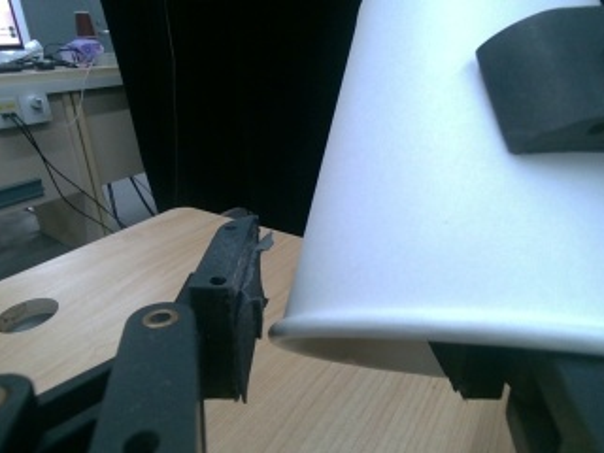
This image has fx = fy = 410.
1. What distance separates pixel <268, 353> from the camera?
A) 105.6 centimeters B) 198.1 centimeters C) 30.0 centimeters D) 56.3 centimeters
C
2. Pixel <452, 72> from pixel <61, 412>, distance?
A) 9.9 centimeters B) 1.7 centimeters C) 5.5 centimeters D) 3.1 centimeters
A
3. i need the depth for pixel <157, 153>
A) 145.2 centimeters B) 73.2 centimeters
A
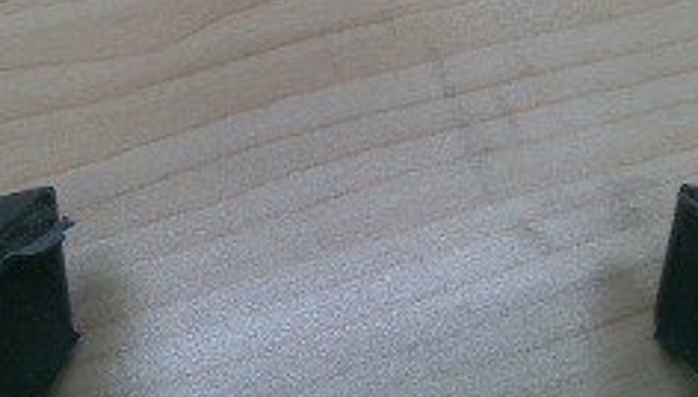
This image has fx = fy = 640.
4. What distance separates pixel <261, 374> from the camera?
A) 5.6 centimeters B) 3.3 centimeters C) 9.6 centimeters D) 16.3 centimeters
C
5. Pixel <320, 28> from pixel <81, 149>, distance?
A) 22.5 centimeters B) 5.0 centimeters C) 10.6 centimeters D) 2.4 centimeters
B
6. i need the depth for pixel <31, 262>
A) 7.4 centimeters B) 3.5 centimeters
A
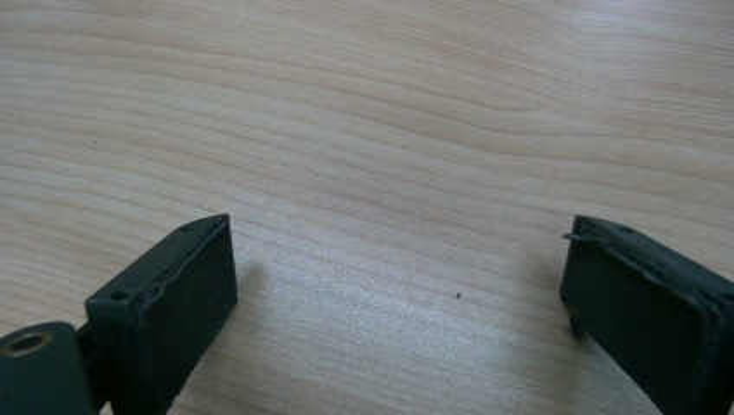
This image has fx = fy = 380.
7. What distance separates pixel <286, 153> from the camera?
A) 8.4 centimeters B) 12.0 centimeters
B
8. Pixel <565, 177> from pixel <286, 153>, distance?
A) 8.8 centimeters B) 18.0 centimeters
A
9. i need the depth for pixel <201, 26>
A) 8.4 centimeters B) 26.5 centimeters C) 47.1 centimeters D) 14.9 centimeters
D
